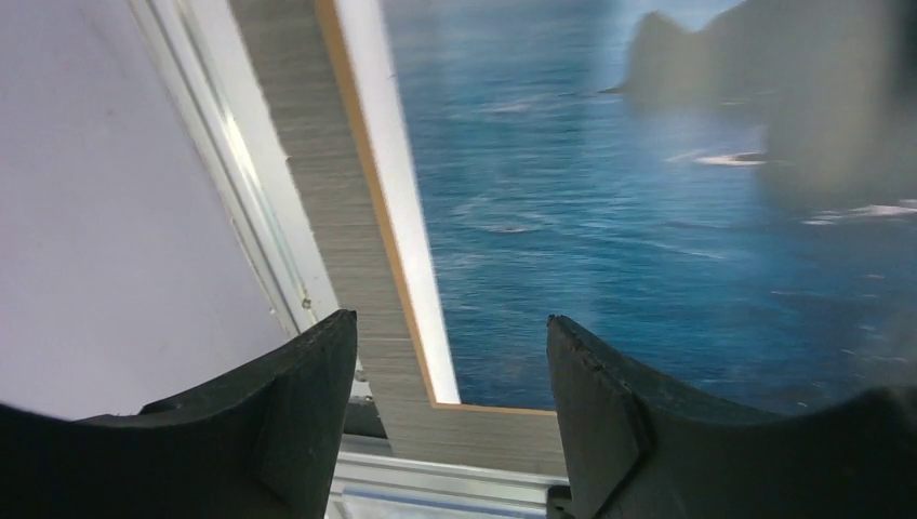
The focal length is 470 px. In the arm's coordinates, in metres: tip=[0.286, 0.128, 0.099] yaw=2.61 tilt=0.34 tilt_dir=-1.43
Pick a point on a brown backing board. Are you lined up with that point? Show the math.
Brown backing board: pixel (469, 435)
Where the gripper would land: (489, 204)
Offset right in the picture ≈ -0.007 m
Offset up in the picture ≈ -0.191 m
Picture right, in the arm's axes = (cos(yaw), sin(yaw)) = (cos(2.61), sin(2.61)) = (-0.862, 0.507)
Picture up, in the arm's axes = (-sin(yaw), cos(yaw)) = (-0.507, -0.862)
Move = offset right × picture right + offset up × picture up = -0.007 × (-0.862, 0.507) + (-0.191) × (-0.507, -0.862) = (0.103, 0.161) m
Target = tip + move = (0.286, 0.128) + (0.103, 0.161) = (0.389, 0.289) m
Distance to move = √(0.103² + 0.161²) = 0.191 m
Lined up (within 0.02 m)? 0.191 ≥ 0.02, so no
